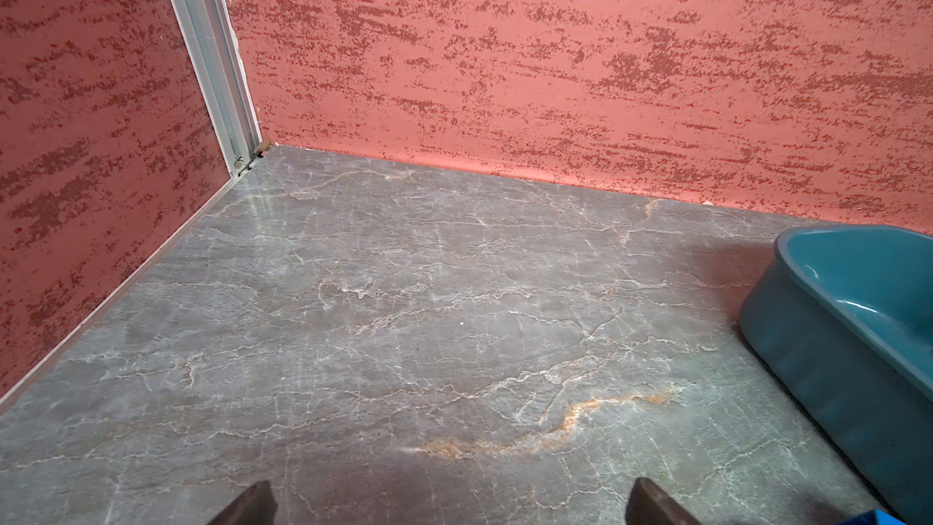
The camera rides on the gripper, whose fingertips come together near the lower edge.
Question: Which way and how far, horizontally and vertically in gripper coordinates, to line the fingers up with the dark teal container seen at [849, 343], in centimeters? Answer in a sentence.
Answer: The alignment correction needed for the dark teal container seen at [849, 343] in the gripper's frame is 22.0 centimetres to the right and 2.2 centimetres down.

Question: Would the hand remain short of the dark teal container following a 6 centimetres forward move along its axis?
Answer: Yes

